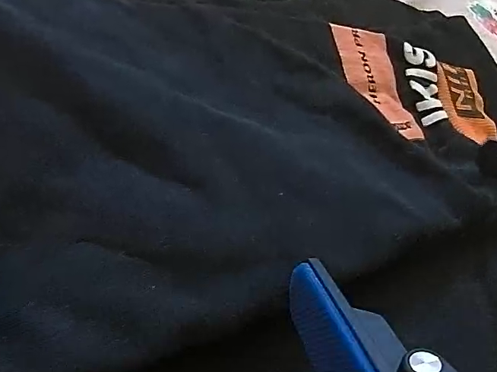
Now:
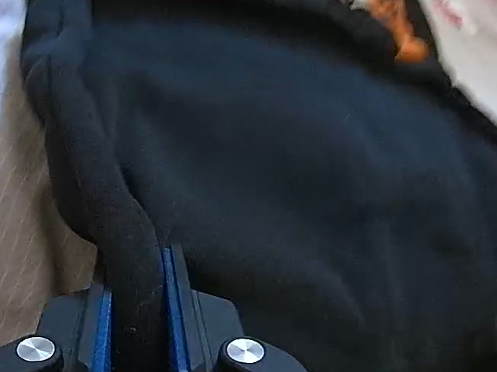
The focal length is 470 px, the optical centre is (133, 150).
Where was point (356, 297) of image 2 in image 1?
out of view
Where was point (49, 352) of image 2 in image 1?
on the gripper
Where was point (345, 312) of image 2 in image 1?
out of view
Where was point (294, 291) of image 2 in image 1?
out of view
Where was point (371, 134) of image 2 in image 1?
out of view
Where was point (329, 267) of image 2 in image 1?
out of view
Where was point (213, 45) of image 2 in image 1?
out of view
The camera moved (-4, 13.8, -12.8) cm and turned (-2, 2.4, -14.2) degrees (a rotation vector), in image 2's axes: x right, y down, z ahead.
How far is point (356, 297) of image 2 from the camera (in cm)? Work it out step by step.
Same point in image 1: out of view, so can't triangulate
Depth: about 18.4 cm
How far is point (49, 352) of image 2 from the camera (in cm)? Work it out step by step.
Same point in image 1: it moves with the camera, so can't triangulate
Depth: about 7.6 cm
